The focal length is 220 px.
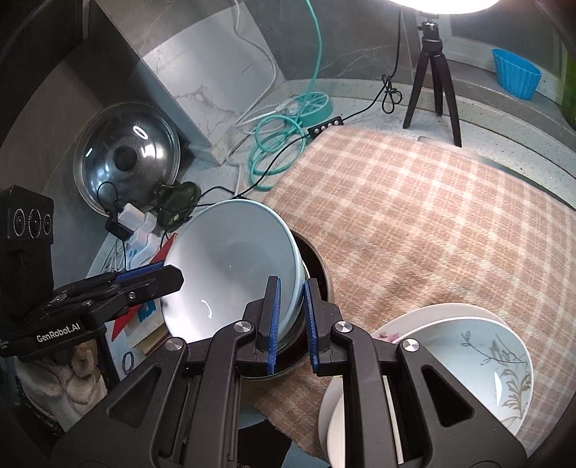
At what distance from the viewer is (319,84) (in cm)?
47.1

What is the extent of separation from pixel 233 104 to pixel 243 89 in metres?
0.05

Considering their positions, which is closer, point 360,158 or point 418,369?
point 418,369

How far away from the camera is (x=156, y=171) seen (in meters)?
0.49

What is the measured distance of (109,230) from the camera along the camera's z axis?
14.76 inches

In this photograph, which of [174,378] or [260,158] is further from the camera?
[260,158]

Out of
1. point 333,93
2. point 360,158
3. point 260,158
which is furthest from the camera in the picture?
point 333,93

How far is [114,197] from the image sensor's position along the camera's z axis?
0.36 metres

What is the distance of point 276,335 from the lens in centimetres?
8.1

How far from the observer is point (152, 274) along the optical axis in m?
0.12

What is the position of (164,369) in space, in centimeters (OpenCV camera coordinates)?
(-3.8, 4.4, 5.0)

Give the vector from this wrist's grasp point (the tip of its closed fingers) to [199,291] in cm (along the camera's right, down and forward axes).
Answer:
(-7.0, 1.3, 2.8)

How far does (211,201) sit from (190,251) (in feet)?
0.99

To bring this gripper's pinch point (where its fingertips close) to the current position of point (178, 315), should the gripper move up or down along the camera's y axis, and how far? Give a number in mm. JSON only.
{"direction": "down", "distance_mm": 28}

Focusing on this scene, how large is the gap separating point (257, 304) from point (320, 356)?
0.129 ft

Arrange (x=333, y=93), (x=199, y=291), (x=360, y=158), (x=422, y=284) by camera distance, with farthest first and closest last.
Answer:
(x=333, y=93) > (x=360, y=158) > (x=422, y=284) > (x=199, y=291)

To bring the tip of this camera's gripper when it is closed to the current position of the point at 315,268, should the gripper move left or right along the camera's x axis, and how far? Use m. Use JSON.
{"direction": "right", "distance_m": 0.020}

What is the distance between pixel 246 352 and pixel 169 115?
22.80 inches

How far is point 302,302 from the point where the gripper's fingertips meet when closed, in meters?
0.01

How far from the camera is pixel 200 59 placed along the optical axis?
34.8cm

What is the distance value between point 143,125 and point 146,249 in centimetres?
32.3

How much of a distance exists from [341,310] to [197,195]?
392 millimetres

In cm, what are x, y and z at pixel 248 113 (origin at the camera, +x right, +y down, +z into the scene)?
(-10.2, -28.6, 50.0)

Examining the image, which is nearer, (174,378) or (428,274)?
(174,378)

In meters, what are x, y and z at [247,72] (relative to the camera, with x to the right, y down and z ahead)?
(-0.104, -0.384, 0.446)

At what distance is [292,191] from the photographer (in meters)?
0.32

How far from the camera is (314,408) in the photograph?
6.67 inches
